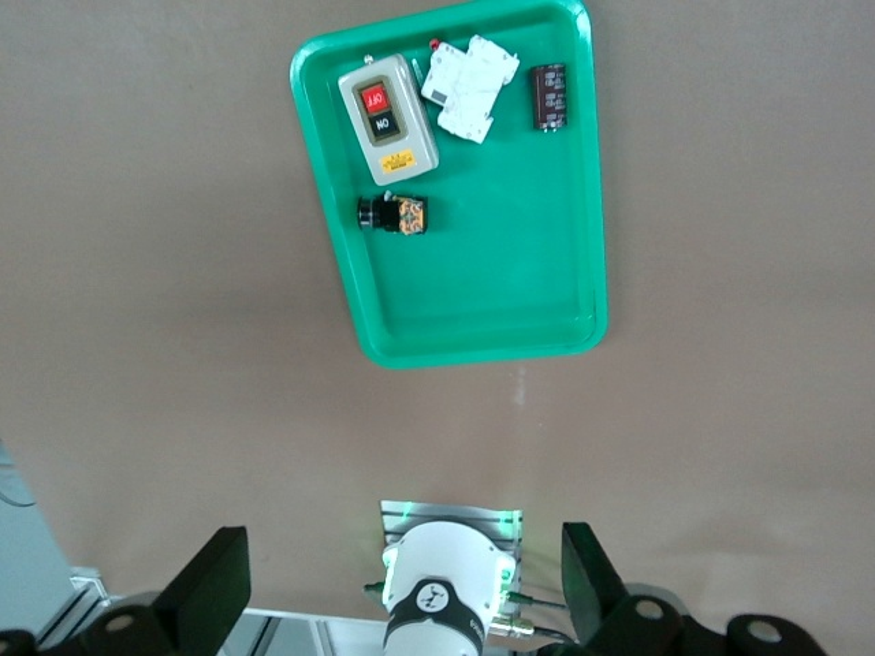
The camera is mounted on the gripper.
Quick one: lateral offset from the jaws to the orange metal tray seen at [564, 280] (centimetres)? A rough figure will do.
This photo doesn't show any orange metal tray.

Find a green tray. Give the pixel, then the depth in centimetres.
[465, 294], 57 cm

